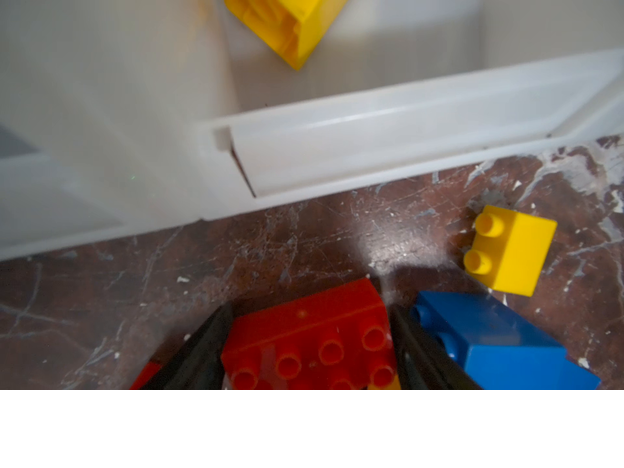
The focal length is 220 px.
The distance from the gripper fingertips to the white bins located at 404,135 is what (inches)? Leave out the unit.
3.1
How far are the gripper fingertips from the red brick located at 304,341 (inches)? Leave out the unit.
0.6
